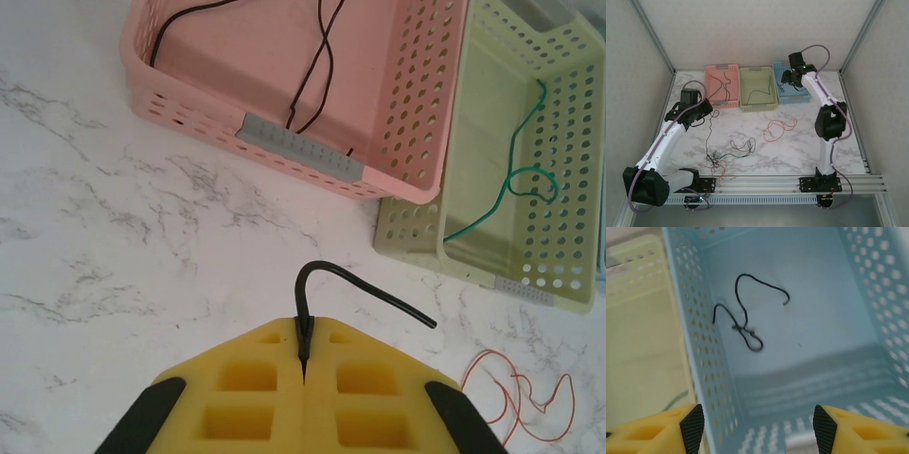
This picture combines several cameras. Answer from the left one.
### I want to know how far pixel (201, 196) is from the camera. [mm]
Roughly 263 millimeters from the viewpoint.

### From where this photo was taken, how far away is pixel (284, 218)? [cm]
About 29.2 centimeters.

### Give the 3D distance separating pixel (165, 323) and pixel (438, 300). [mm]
Around 254 millimeters.

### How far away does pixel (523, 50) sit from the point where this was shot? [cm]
It's roughly 41.1 centimeters from the lens.

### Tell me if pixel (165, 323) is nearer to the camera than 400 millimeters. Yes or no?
Yes

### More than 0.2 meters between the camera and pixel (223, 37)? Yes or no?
Yes

